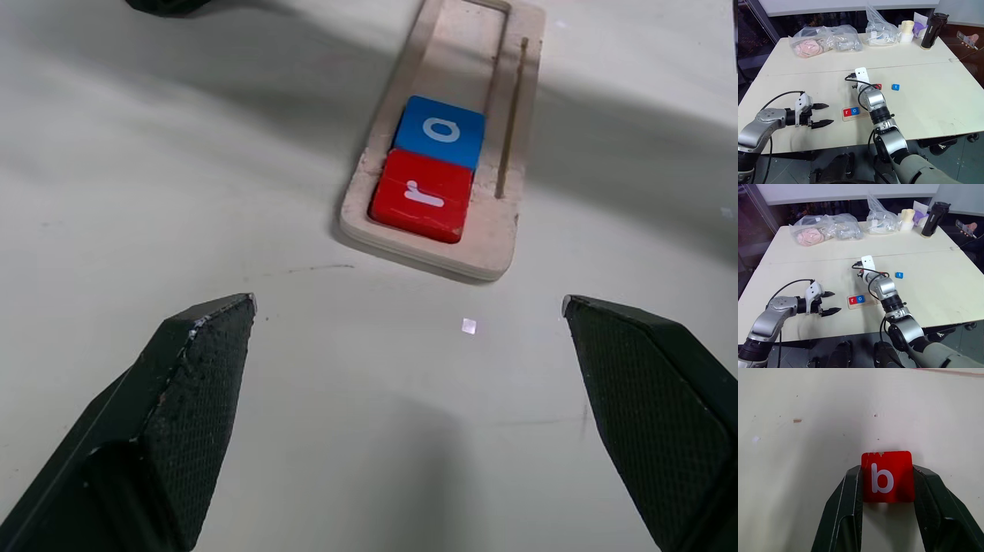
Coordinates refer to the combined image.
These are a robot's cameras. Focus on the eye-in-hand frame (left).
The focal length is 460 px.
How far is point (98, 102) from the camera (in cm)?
17.8
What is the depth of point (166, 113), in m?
0.179
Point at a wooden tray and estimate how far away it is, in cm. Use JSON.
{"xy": [463, 51], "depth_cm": 22.0}
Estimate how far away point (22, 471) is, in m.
0.113
